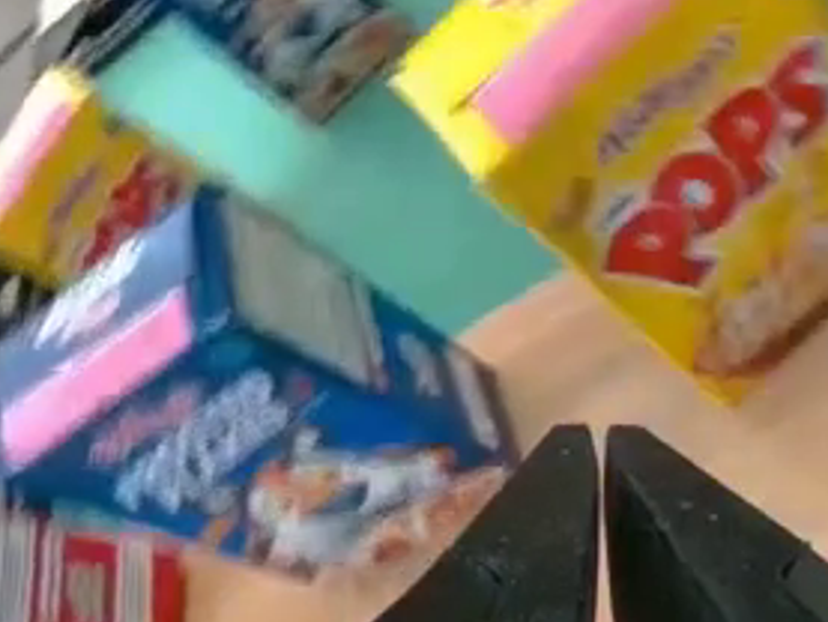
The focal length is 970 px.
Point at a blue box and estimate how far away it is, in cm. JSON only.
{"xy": [240, 408], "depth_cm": 21.2}
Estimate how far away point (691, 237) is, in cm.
20.4
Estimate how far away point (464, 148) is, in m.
0.171
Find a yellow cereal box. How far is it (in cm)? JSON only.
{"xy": [638, 82], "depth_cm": 16.6}
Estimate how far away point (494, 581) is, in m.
0.068
